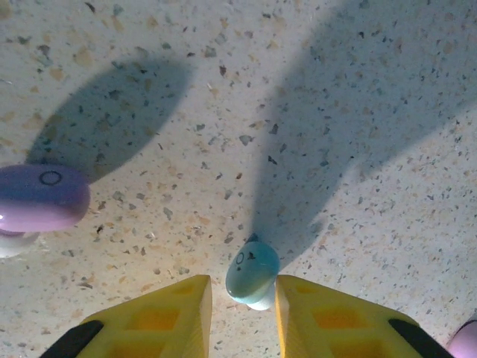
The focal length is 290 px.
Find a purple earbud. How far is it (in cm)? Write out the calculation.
Position in the image: (43, 198)
Endpoints: (45, 165), (45, 230)
Span in pixels = 230 - 165 = 65 px
Physical span ≈ 1.5 cm
Distance from the camera = focal length * physical span / span in pixels = 290 * 1.5 / 65 = 6.7 cm
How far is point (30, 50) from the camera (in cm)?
6.4
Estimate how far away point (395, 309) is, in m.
0.154
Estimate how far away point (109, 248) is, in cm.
8.6
